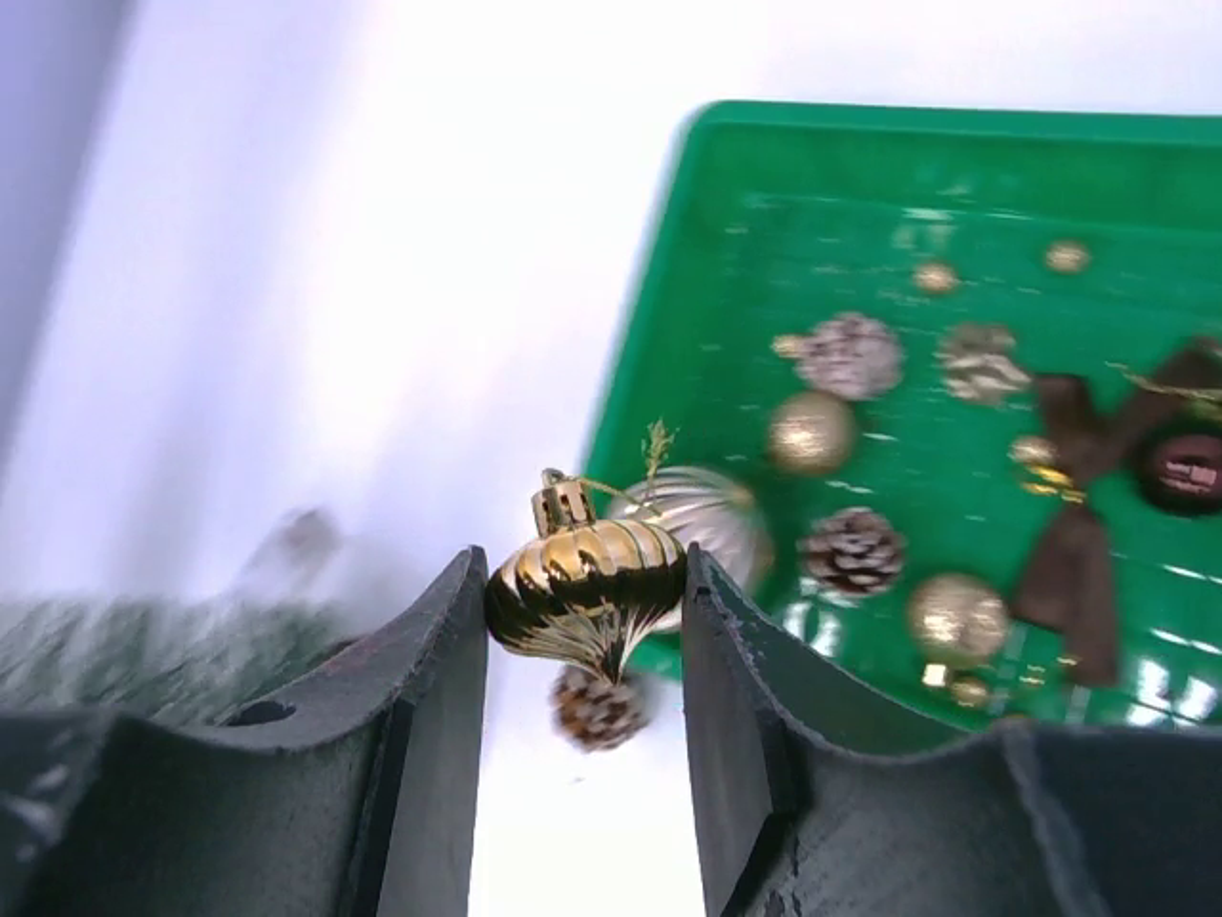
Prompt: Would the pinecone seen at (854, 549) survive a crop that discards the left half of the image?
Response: Yes.

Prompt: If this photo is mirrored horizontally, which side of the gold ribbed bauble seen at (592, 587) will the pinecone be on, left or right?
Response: Left.

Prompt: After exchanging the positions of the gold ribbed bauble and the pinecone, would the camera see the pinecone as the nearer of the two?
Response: Yes.

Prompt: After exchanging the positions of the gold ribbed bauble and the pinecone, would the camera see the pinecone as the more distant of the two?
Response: No.

